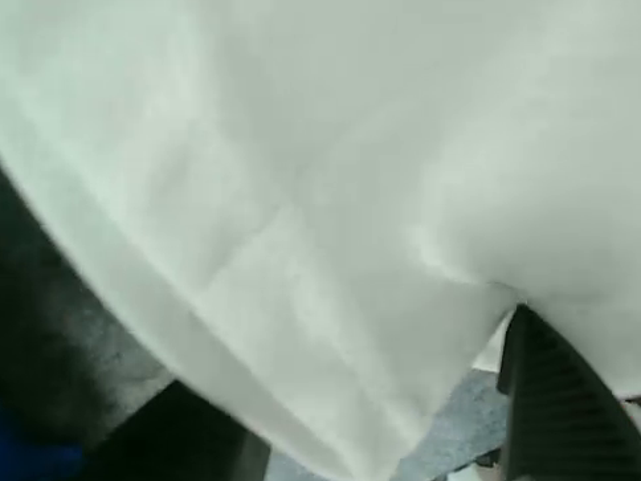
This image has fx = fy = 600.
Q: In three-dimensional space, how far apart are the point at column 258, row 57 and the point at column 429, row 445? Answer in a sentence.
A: The segment joining the point at column 258, row 57 and the point at column 429, row 445 has a length of 5.5 inches.
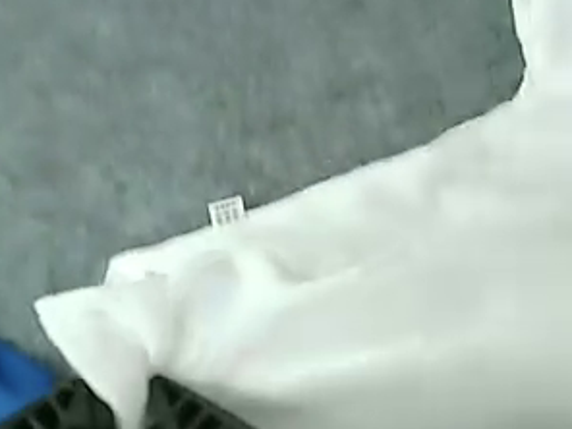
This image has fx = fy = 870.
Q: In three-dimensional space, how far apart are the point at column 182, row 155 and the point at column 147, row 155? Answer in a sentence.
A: The segment joining the point at column 182, row 155 and the point at column 147, row 155 has a length of 0.6 inches.
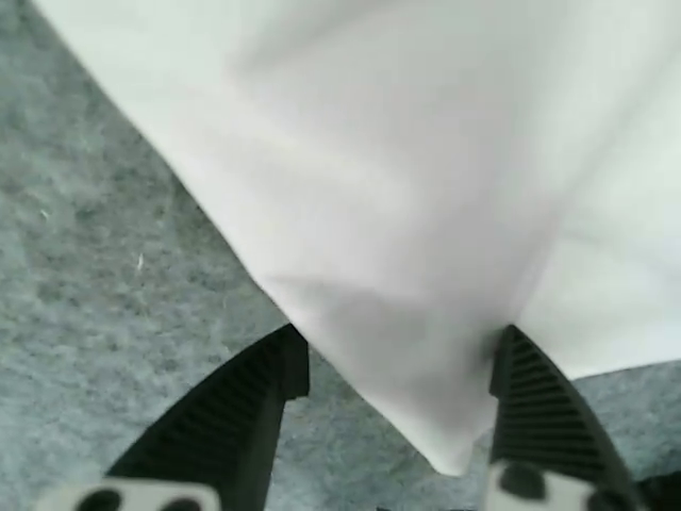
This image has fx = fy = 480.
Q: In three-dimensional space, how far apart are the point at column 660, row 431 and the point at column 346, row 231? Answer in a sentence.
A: The segment joining the point at column 660, row 431 and the point at column 346, row 231 has a length of 5.9 inches.
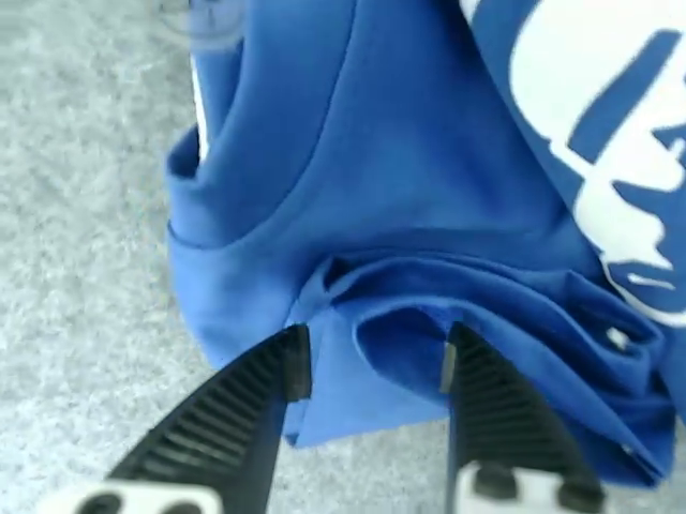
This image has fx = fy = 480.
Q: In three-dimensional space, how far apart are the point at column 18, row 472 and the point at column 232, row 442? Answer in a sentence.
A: The segment joining the point at column 18, row 472 and the point at column 232, row 442 has a length of 5.7 inches.
